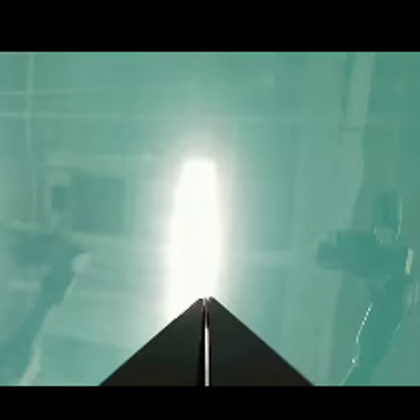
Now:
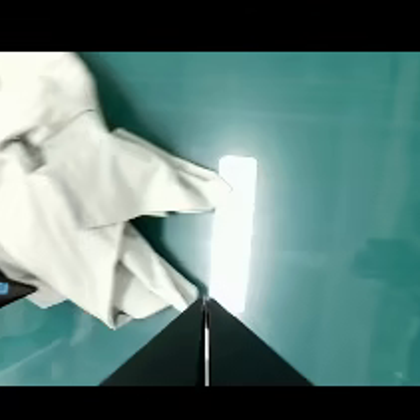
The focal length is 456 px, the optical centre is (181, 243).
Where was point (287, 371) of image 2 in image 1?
on the gripper
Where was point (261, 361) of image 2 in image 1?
on the gripper
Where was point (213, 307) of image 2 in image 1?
on the gripper
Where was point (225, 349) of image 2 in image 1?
on the gripper
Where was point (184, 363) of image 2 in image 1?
on the gripper
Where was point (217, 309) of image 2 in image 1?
on the gripper
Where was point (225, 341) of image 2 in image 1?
on the gripper
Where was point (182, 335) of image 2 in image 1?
on the gripper
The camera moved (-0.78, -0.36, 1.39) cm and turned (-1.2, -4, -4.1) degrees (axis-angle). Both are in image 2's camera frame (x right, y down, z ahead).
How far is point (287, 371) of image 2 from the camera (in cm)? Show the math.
Match in image 1: it moves with the camera, so can't triangulate
Depth: about 11.2 cm
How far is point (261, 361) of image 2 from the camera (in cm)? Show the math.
Match in image 1: it moves with the camera, so can't triangulate
Depth: about 11.6 cm
